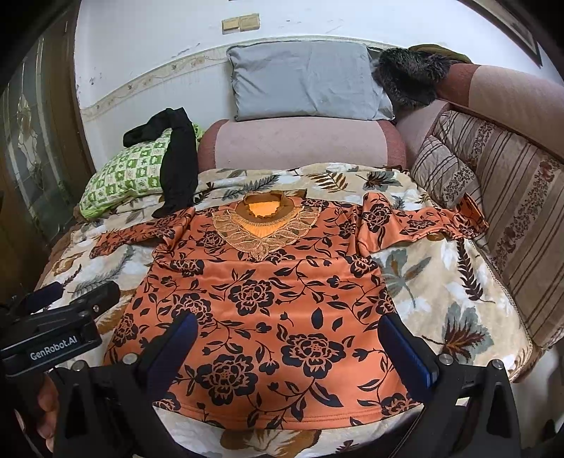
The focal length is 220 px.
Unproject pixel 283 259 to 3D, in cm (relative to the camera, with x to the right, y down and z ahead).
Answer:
(-0.3, 2.3, 40.3)

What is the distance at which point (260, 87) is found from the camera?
26.20 inches

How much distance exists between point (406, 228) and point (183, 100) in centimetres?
107.1

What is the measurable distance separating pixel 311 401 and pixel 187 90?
1185 millimetres

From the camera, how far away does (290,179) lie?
2.174ft

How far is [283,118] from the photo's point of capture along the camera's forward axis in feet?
2.367

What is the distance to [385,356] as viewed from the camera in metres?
0.236

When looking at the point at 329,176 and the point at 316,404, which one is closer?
the point at 316,404

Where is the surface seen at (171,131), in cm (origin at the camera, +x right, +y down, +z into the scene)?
(-43.9, -44.5, 66.0)

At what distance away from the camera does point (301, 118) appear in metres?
0.713

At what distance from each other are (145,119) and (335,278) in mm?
1193

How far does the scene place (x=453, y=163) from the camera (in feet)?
1.596

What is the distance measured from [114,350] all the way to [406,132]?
111.1 centimetres

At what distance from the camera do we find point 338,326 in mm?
287

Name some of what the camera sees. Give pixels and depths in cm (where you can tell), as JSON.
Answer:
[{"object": "pink sofa", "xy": [300, 144], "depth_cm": 68.8}, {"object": "black garment", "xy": [177, 162], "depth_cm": 61.0}, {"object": "striped cushion", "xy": [494, 197]}]

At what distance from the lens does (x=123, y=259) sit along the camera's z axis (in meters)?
0.409

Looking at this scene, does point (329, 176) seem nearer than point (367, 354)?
No

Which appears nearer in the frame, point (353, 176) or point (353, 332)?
point (353, 332)
